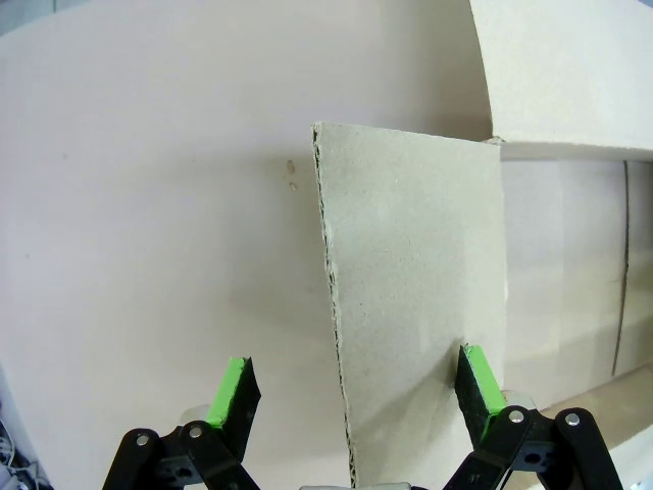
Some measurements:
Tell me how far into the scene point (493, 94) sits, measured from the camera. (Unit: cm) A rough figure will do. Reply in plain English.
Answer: Its depth is about 17 cm.
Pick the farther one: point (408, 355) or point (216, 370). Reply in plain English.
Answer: Farther: point (216, 370)
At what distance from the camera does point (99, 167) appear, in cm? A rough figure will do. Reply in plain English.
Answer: Roughly 25 cm from the viewpoint.
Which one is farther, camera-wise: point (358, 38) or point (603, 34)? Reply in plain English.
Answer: Point (358, 38) is more distant.
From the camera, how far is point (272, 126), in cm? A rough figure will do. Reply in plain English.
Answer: 26 cm.
